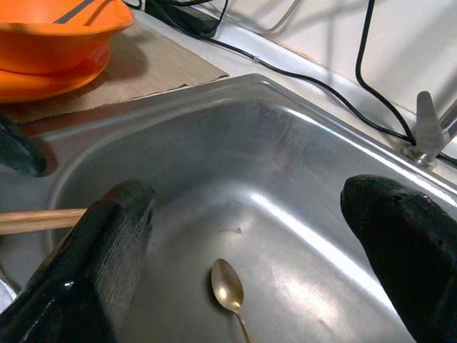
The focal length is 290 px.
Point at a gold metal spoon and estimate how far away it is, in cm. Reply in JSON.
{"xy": [227, 289], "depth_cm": 35.8}
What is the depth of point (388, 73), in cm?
42.9
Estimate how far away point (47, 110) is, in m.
0.24
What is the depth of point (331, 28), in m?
0.45
